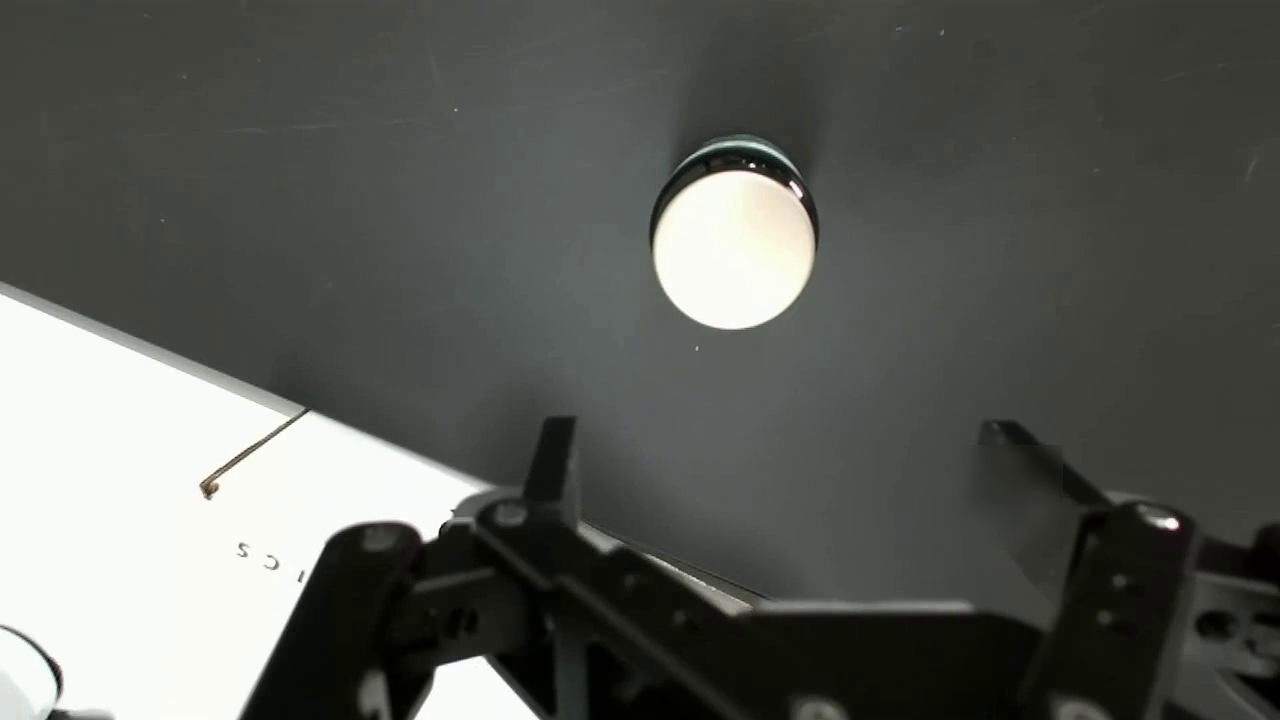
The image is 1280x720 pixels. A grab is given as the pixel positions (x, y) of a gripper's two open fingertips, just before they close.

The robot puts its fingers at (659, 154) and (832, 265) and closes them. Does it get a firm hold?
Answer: Yes

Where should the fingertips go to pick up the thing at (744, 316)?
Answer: [[632, 228], [838, 238]]

